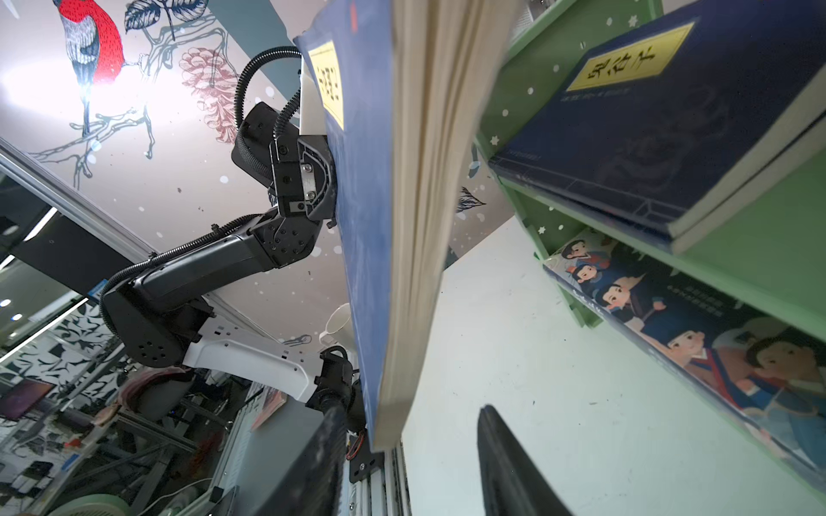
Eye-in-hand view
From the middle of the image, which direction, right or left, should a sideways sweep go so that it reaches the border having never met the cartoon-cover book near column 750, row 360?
left
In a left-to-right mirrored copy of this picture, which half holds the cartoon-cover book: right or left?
left
